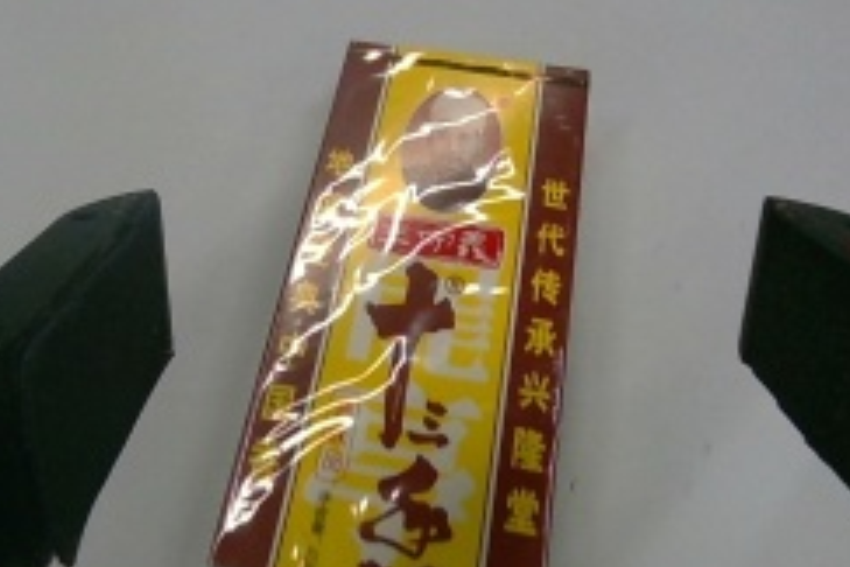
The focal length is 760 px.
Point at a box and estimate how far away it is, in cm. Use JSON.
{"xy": [393, 470], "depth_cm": 13.6}
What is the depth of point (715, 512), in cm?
15.3
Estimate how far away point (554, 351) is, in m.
0.146
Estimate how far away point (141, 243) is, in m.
0.087
